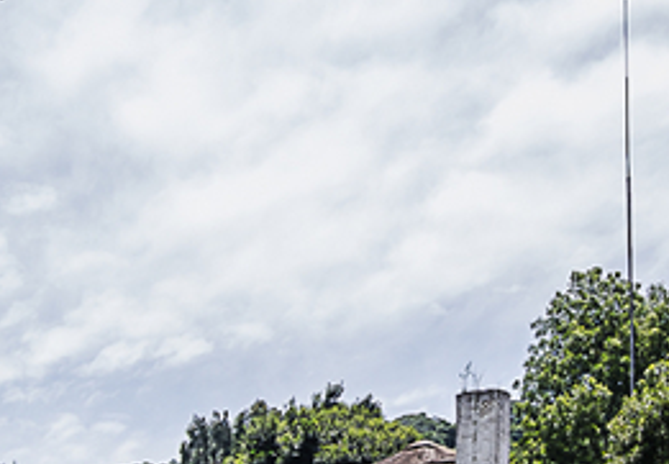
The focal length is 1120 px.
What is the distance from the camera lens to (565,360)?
152 ft

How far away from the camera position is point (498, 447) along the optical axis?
30.3 m

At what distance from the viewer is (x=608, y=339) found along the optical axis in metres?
45.8

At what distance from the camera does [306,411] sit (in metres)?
54.6

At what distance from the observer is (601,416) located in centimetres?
4279

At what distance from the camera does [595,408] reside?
42.8 metres

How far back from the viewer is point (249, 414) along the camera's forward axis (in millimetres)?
64189

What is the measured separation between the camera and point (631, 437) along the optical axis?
22121 mm
